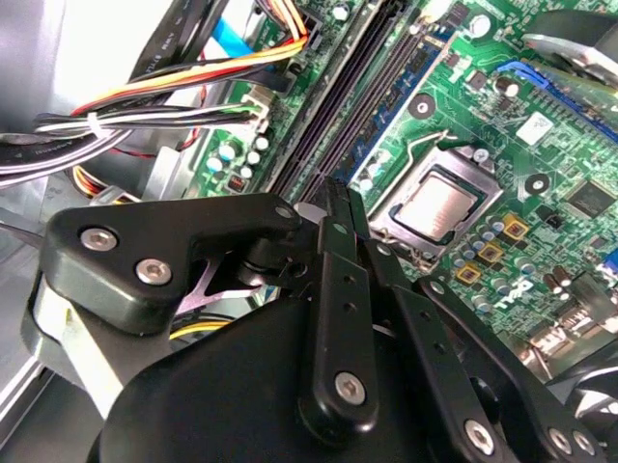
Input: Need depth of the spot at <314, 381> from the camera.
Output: 6.4cm.
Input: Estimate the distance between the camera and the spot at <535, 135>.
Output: 18.2cm.
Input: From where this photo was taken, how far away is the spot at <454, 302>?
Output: 11.9cm.
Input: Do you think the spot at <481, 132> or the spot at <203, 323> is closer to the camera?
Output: The spot at <481, 132>.
